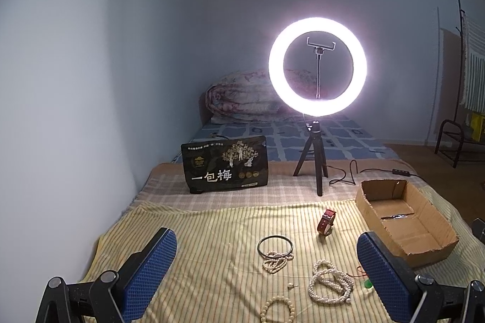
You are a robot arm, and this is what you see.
Question: how wide the black printed bag is? Round it.
Answer: 15 centimeters.

Question: Estimate the camera's range to the yellow striped cloth. Round it.
Answer: 31 centimeters.

Question: What's the depth to the red-strap watch? Round it.
Answer: 43 centimeters.

Question: Camera-to-small stud range? Round it.
Answer: 34 centimeters.

Question: Along the viewing direction, how far away is the black printed bag? Round it.
Answer: 60 centimeters.

Question: Along its longest axis, how long is the black printed bag? Round it.
Answer: 24 centimeters.

